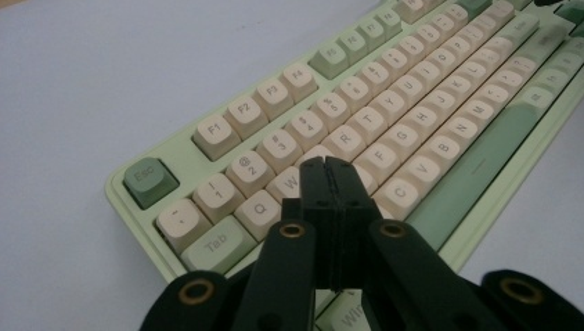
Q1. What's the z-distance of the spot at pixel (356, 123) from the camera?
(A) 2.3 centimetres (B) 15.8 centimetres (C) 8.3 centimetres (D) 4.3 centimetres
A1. B

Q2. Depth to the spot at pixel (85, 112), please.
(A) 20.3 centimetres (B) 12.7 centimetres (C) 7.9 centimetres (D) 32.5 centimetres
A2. A

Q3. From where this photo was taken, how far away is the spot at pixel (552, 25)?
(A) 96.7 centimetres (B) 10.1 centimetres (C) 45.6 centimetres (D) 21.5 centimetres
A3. D

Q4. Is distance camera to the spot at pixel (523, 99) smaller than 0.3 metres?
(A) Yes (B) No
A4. A

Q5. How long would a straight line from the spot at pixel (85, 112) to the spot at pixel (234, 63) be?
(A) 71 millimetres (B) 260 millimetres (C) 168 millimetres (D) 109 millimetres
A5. D

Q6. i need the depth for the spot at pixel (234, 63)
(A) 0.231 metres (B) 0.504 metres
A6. A

